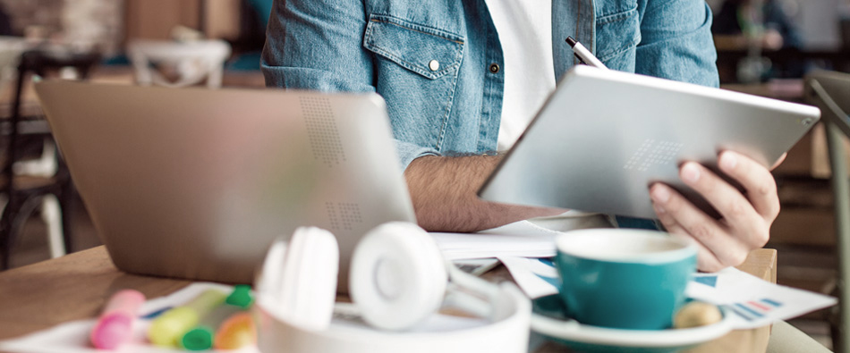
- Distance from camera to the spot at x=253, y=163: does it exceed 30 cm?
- yes
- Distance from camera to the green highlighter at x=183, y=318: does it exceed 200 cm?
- no
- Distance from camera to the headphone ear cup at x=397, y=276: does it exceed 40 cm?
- yes
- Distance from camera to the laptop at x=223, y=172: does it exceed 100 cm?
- no
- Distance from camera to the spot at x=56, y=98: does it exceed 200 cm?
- no
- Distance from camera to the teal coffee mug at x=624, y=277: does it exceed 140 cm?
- no
